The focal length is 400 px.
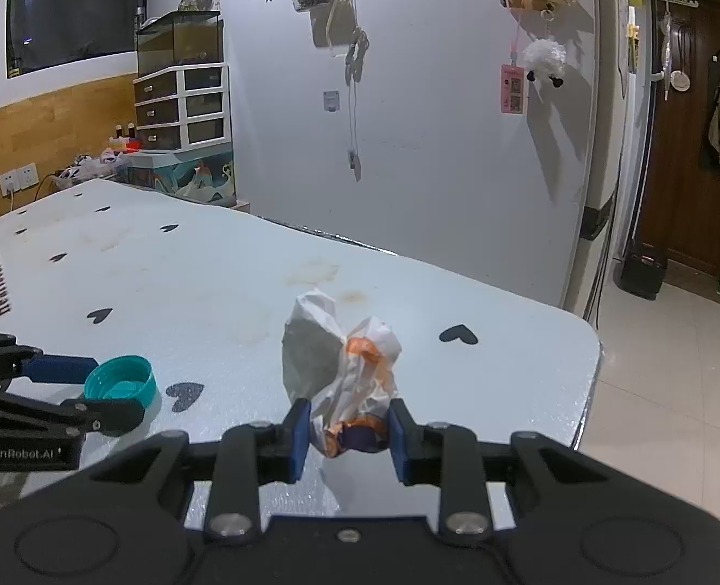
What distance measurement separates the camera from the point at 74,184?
105.8 cm

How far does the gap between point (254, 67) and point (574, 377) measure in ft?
4.110

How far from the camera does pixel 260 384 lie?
0.240 m

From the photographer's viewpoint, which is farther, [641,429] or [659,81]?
[659,81]

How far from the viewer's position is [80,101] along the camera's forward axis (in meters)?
1.201

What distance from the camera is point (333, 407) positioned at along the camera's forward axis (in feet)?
0.429

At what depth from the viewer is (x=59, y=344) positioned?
27.4cm

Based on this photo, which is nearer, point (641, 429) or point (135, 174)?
point (641, 429)

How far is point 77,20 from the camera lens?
108.6cm

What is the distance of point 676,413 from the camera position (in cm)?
108.1

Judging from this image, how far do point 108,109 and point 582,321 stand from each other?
5.818 ft

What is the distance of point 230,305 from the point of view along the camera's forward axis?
1.065 ft

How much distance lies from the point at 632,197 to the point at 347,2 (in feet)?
6.998

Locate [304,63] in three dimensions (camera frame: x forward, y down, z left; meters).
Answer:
(0.986, -0.637, 0.150)

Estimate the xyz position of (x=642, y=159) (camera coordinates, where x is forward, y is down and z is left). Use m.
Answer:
(1.943, -0.837, -1.738)

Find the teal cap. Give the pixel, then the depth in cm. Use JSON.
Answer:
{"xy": [121, 379], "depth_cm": 22.9}

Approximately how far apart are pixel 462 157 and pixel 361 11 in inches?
17.74
